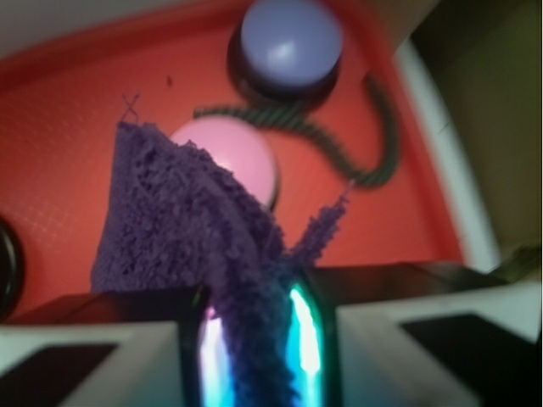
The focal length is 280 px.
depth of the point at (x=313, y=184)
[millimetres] 209 mm or so.
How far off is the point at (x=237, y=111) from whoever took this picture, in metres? I'd say 0.204 m.
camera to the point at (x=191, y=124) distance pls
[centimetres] 17.0 cm, roughly.
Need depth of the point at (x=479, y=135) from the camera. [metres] It's roughly 0.212 m from the lens.
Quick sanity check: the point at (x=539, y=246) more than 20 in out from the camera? nope
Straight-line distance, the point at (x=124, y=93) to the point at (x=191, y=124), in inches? It comes to 2.9 in.
